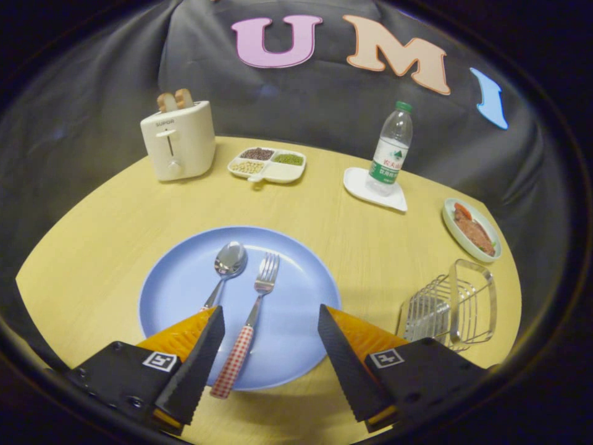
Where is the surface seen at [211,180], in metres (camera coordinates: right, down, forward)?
(-0.176, -0.104, 0.391)

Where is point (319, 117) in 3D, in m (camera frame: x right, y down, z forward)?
(0.084, -0.387, 0.565)

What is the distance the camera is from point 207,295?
19.3cm

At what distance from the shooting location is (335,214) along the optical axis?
1.123 feet

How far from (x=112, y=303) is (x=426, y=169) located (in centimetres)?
86.7

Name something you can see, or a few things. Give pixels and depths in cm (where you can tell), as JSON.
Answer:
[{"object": "toaster", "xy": [178, 141], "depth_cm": 31.1}, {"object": "fork", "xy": [249, 324], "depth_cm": 17.0}, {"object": "blue plate", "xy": [301, 345], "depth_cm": 15.9}, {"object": "spoon", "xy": [225, 268], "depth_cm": 21.8}, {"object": "wire cutlery holder", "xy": [452, 306]}, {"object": "divided snack tray", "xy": [267, 164], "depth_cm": 43.1}]

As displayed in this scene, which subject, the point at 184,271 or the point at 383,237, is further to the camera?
the point at 383,237

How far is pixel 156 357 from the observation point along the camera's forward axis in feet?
0.172

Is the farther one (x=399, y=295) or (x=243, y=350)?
(x=399, y=295)

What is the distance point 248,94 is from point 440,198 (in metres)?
0.703

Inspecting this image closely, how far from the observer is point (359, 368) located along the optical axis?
0.065m

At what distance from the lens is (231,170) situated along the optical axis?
0.398 meters

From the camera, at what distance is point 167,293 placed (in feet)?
0.591

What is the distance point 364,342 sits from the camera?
88mm

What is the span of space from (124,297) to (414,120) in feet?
2.691

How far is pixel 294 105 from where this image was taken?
552 mm

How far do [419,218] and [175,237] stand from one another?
453 millimetres

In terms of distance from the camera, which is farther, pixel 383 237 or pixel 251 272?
pixel 383 237
